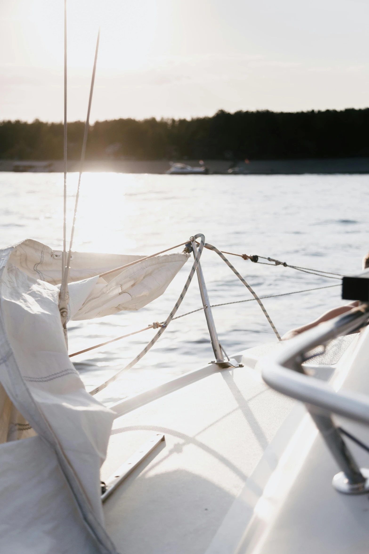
The camera depth at the rope with blue flecks at (x=165, y=323) is 4.10 m.
Relative to the camera, the metal pole at (x=207, y=309) sits at a depth of 4.38 m.
Seen from the camera, of the spot at (x=98, y=258) and the spot at (x=2, y=341) the further one is the spot at (x=98, y=258).
Along the camera's viewing axis, the spot at (x=50, y=404) is 2.91 m out.
Straight-line distance, the spot at (x=50, y=404) to the metal pole at (x=207, y=309): 1.59 m.
